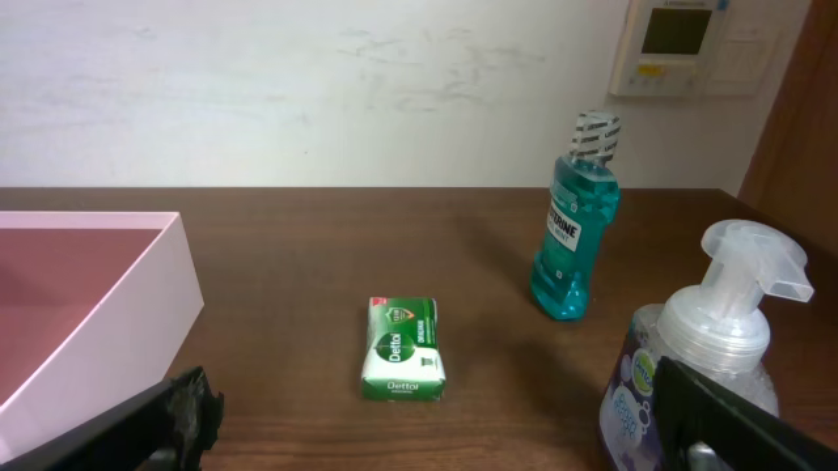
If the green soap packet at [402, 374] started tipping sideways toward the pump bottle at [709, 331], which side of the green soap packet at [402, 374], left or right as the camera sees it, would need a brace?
Right
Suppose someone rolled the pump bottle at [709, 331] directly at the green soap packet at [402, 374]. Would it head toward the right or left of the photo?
Left
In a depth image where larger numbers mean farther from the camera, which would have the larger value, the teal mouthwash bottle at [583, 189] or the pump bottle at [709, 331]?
The teal mouthwash bottle
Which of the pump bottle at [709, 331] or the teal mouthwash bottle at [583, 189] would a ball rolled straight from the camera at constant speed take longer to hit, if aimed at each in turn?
The teal mouthwash bottle
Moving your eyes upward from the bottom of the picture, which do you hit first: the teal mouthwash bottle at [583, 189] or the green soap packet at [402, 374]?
The green soap packet
